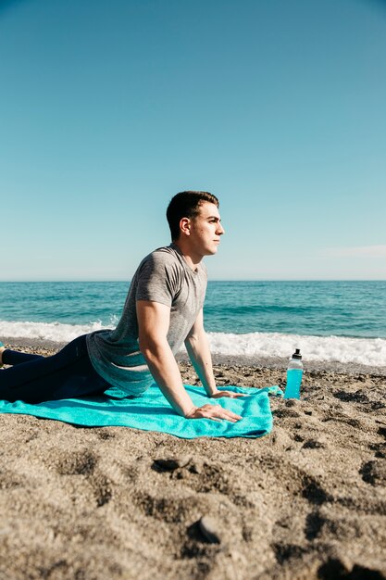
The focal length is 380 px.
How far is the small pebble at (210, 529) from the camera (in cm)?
166.3
